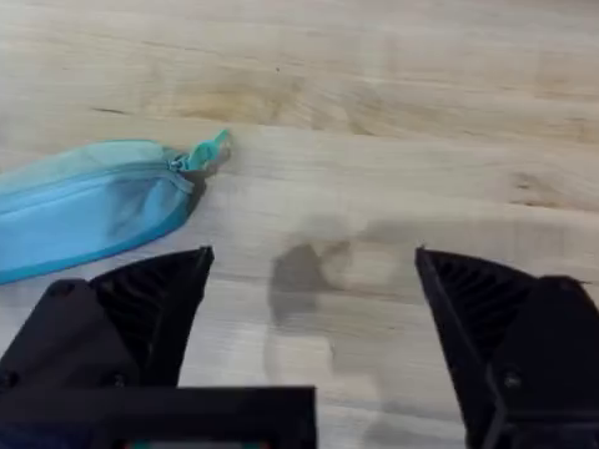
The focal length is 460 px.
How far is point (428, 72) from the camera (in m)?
0.389
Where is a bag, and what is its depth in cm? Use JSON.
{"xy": [61, 212], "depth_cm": 31.8}
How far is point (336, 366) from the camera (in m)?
0.372
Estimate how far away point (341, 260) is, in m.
0.380
